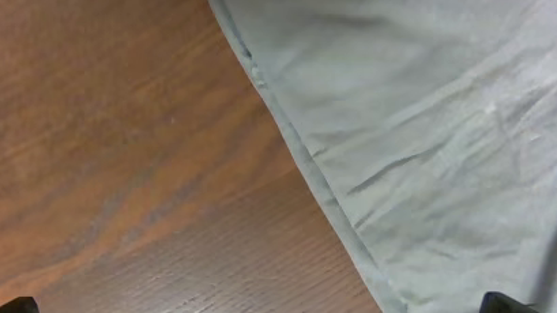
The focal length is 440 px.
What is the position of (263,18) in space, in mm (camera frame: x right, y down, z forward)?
(-9, -81, 261)

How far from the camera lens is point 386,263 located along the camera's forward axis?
0.904 feet

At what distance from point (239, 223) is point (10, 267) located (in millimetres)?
144

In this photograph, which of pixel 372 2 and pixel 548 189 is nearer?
pixel 372 2

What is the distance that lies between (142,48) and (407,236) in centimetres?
20.0

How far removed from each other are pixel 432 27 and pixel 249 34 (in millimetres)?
109

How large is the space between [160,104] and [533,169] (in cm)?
23.4

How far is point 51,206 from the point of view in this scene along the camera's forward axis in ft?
0.861

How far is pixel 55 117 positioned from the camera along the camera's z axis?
0.865ft

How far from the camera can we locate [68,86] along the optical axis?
0.868 ft

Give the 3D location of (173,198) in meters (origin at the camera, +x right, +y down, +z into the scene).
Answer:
(-0.065, 0.026, 0.268)

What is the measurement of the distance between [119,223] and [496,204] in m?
0.233

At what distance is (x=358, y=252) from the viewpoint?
0.902 feet

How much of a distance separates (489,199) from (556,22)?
0.380 feet

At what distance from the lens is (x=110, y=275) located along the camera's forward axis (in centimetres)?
26.4

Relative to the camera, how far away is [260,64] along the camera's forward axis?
264mm

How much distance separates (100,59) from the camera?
0.266 meters

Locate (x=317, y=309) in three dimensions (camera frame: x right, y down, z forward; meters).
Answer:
(0.024, 0.095, 0.274)

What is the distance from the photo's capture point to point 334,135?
266 mm

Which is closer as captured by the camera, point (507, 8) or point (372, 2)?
point (372, 2)
